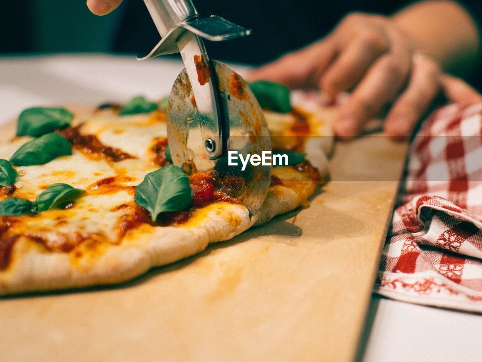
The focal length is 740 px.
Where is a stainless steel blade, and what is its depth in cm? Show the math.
Pixel: (237, 133)
Edges: (182, 70), (262, 202)
Size in the image = sqrt((262 - 182)^2 + (202 - 70)^2) = 154 px
True size ≈ 6.8 cm
Distance from the camera = focal length * true size / size in the image = 740 * 6.8 / 154 = 32.7 cm
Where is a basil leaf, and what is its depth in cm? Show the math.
Pixel: (41, 150)
Edges: (9, 160), (68, 142)
Size in the image = sqrt((68 - 9)^2 + (160 - 142)^2) = 62 px
True size ≈ 2.9 cm
Distance from the camera = focal length * true size / size in the image = 740 * 2.9 / 62 = 34.6 cm
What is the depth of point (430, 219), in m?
0.326
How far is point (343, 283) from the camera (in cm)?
29.4
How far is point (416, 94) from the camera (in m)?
0.472
